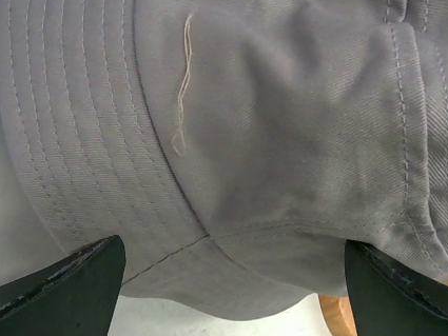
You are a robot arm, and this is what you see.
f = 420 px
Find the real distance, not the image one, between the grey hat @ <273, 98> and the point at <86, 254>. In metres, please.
0.07 m
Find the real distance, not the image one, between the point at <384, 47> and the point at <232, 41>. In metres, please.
0.04 m
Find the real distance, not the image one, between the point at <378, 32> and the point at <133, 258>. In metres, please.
0.12 m
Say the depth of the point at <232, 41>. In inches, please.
5 in
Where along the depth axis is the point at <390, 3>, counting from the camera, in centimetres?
12 cm
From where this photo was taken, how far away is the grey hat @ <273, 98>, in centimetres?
12 cm
